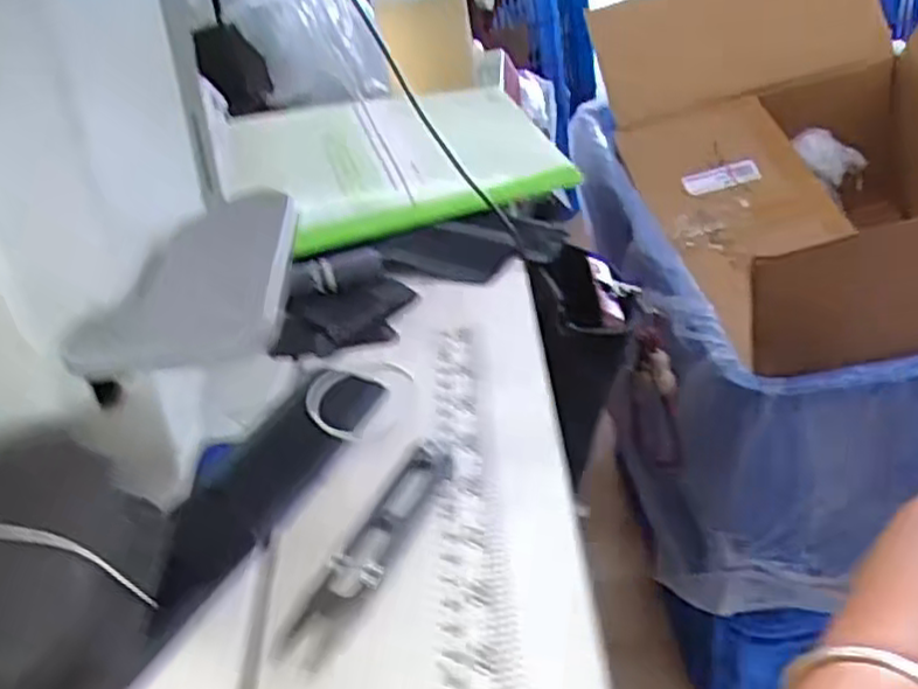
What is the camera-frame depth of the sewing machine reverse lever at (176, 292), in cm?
31.7
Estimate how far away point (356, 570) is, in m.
0.313
